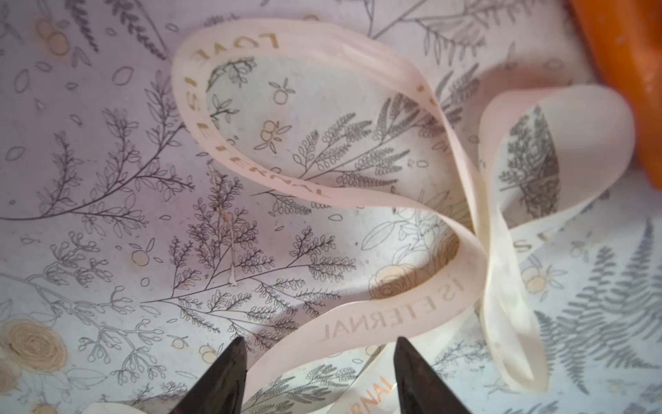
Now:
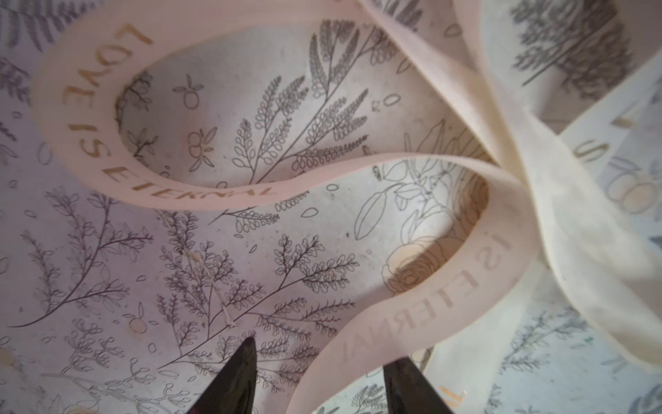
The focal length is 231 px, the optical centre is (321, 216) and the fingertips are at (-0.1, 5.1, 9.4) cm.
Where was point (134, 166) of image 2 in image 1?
[211, 126]
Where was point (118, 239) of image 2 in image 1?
[160, 176]
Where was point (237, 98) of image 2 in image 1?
[317, 113]
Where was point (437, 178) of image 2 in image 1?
[430, 227]
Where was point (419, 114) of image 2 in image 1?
[435, 181]
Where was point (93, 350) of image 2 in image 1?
[78, 266]
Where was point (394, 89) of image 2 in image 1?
[426, 158]
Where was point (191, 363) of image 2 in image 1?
[178, 307]
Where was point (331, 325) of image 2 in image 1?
[316, 308]
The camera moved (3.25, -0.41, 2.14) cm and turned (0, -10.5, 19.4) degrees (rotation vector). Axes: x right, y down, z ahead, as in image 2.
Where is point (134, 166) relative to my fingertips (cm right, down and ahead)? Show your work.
Same point in image 1: (211, 126)
Lens distortion: small
Without the rotation = (211, 126) rotated by (0, 10.5, -19.4) degrees = (237, 164)
Shift in x = 237 - 134 = 103 px
Pixels from centre = 237 - 321 = -84 px
Depth = (focal length · move right - pixels from centre · move ahead) / shift = (231 · 3.25 - (-84) · 2.14) / 103 = (750.75 - (-179.76)) / 103 = 930.51 / 103 = 9.0 cm
Right of the camera = (x - centre x) · depth / focal length = (134 - 321) · 9.0 / 231 = -7.3 cm
Down from the camera = (y - centre y) · depth / focal length = (166 - 216) · 9.0 / 231 = -1.9 cm
Offset = (right, down, depth) - fingertips = (-7.3, -1.9, 9.0) - (-0.1, 5.1, 9.4) = (-7.2, -7.0, -0.4) cm
Between the fingers? no
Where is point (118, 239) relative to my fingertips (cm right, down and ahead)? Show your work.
Same point in image 1: (160, 176)
Lens distortion: small
Without the rotation = (160, 176) rotated by (0, 10.5, -19.4) degrees = (212, 224)
Shift in x = 212 - 118 = 94 px
Pixels from centre = 212 - 321 = -109 px
Depth = (focal length · move right - pixels from centre · move ahead) / shift = (231 · 3.25 - (-109) · 2.14) / 94 = (750.75 - (-233.26)) / 94 = 984.01 / 94 = 10.5 cm
Right of the camera = (x - centre x) · depth / focal length = (118 - 321) · 10.5 / 231 = -9.2 cm
Down from the camera = (y - centre y) · depth / focal length = (239 - 216) · 10.5 / 231 = 1.0 cm
Offset = (right, down, depth) - fingertips = (-9.2, 1.0, 10.5) - (-0.1, 5.1, 9.4) = (-9.1, -4.1, 1.1) cm
Between the fingers? no
